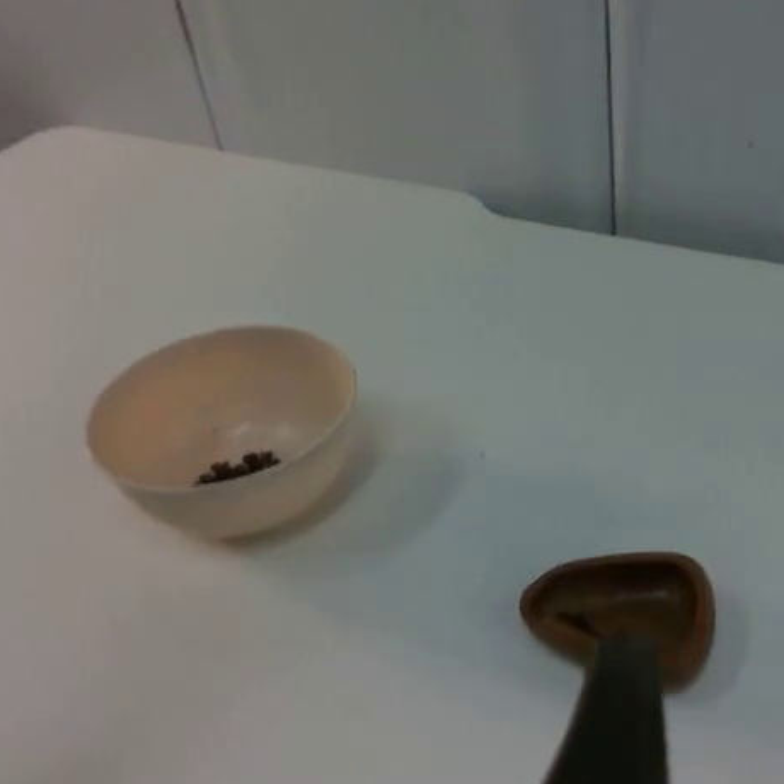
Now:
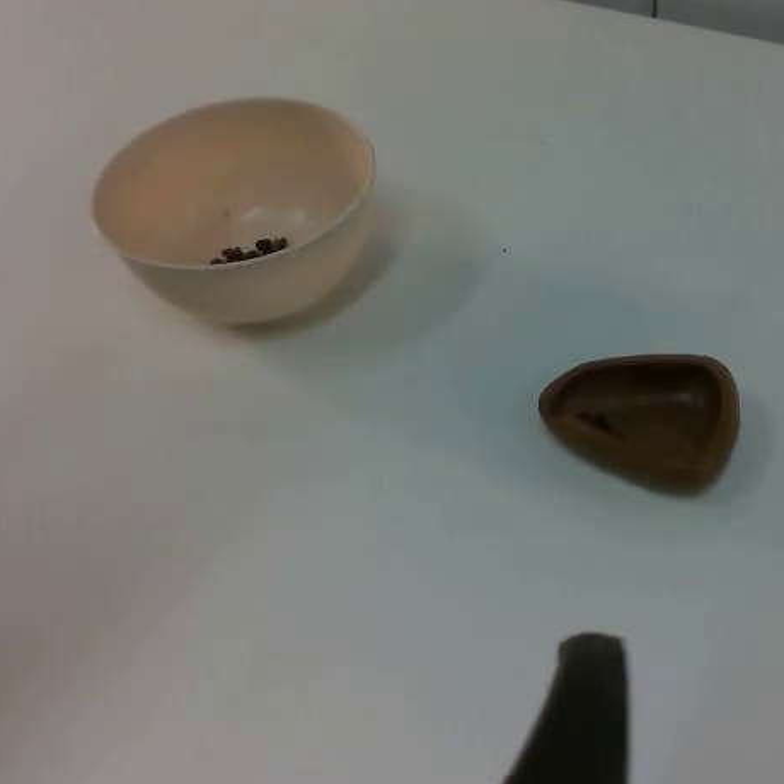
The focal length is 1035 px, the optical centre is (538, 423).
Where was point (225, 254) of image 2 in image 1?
[214, 469]
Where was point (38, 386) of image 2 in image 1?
[27, 608]
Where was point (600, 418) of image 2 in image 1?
[580, 617]
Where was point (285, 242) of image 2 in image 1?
[272, 457]
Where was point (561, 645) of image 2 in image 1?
out of view
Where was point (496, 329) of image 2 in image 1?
[476, 532]
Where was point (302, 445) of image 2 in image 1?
[287, 657]
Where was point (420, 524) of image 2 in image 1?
[405, 734]
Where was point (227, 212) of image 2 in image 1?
[216, 429]
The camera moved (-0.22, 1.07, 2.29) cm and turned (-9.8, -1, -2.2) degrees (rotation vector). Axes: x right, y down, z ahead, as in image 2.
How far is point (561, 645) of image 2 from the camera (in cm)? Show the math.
Same point in image 1: out of view, so can't triangulate
Estimated depth ~ 42.9 cm
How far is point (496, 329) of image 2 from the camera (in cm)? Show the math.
Same point in image 1: (476, 532)
Lens distortion: small
With the camera's turn undone = (476, 532) rotated by (9.8, 1, 2.2) degrees = (494, 352)
Shift in y = 352 - 329 = 23 px
Pixels from centre = 352 - 423 = -71 px
Depth = (focal length * move down - pixels from centre * move ahead) / shift = (1035 * 1.07 - (-71) * 2.29) / 23 = (1107.45 - (-162.59)) / 23 = 1270.04 / 23 = 55.2 cm
